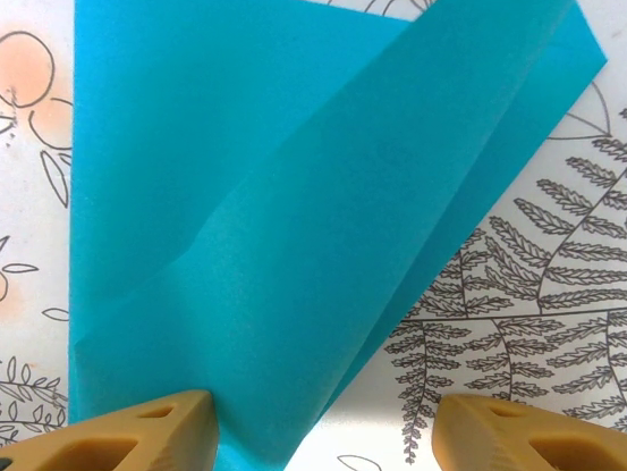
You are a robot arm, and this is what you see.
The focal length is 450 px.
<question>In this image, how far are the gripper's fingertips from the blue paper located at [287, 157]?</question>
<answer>My estimate: 5.4 cm.</answer>
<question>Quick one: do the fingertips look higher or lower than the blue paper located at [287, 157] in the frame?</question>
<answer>The fingertips are lower in the frame.</answer>
